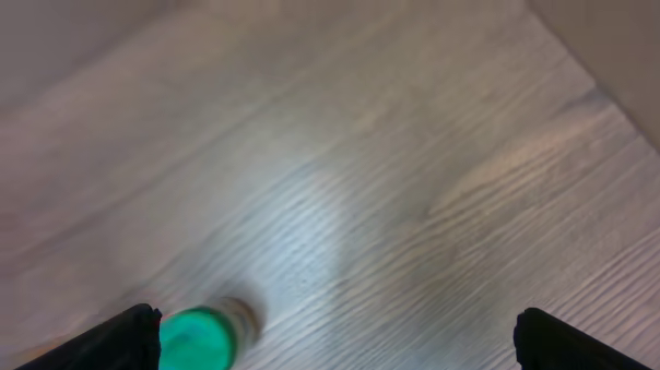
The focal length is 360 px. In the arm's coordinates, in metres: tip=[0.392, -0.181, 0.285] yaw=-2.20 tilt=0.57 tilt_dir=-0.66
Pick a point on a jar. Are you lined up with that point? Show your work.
Jar: at (197, 348)
Going straight down, the gripper lands at: (342, 266)
Error right in the image: about -0.119 m
Error up in the image: about -0.062 m
Image right, in the arm's axes = (cos(yaw), sin(yaw)) = (cos(-2.20), sin(-2.20)) = (-0.589, -0.808)
Image up, in the arm's axes = (-sin(yaw), cos(yaw)) = (0.808, -0.589)
Move = error right * image right + error up * image up = -0.119 * (-0.589, -0.808) + (-0.062) * (0.808, -0.589) = (0.020, 0.133) m
New position = tip + move = (0.392, -0.181) + (0.020, 0.133) = (0.412, -0.048) m
Length of the move = sqrt(0.020^2 + 0.133^2) = 0.134 m
Lined up (within 0.02 m)? 0.134 >= 0.02, so no
